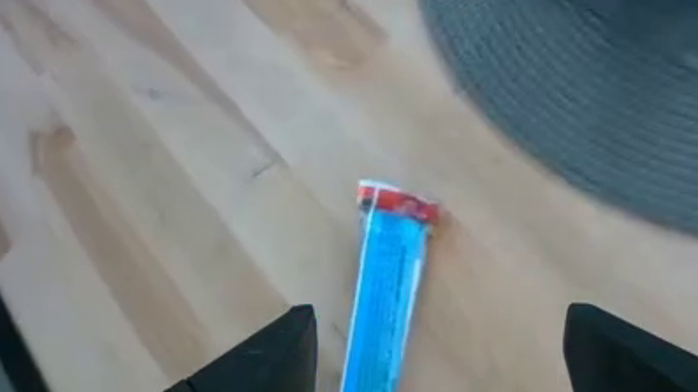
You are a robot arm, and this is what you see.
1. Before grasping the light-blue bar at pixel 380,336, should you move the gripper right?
No.
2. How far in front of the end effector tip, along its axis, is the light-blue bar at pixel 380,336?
117 mm.
